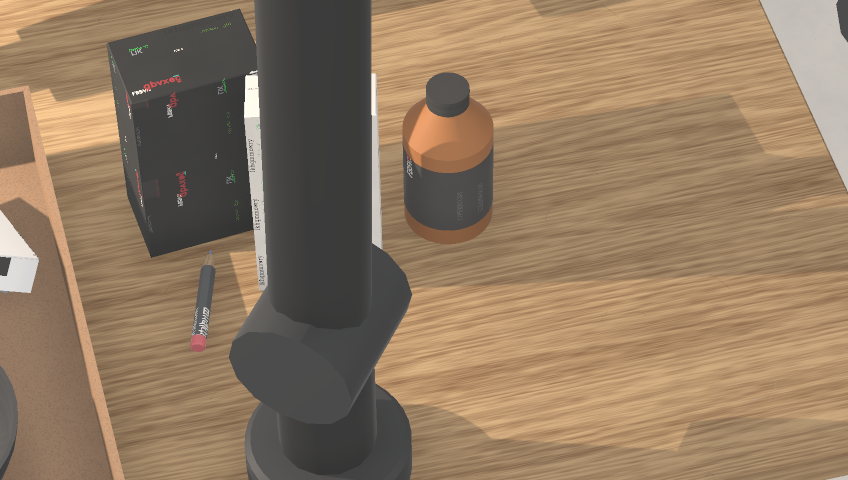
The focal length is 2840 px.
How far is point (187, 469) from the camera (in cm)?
188.8
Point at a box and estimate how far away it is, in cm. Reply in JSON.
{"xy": [185, 129], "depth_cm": 192.1}
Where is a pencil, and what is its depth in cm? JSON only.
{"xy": [203, 305], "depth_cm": 196.6}
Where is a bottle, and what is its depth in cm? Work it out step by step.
Location: (448, 163)
Opposite edges: (403, 158), (492, 158)
Size in the image = 492 - 403 = 89 px
Real size ≈ 6.2 cm
Distance from the camera = focal length × real size / size in the image = 2840 × 6.2 / 89 = 197.8 cm
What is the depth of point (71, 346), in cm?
195.3
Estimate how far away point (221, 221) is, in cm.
200.4
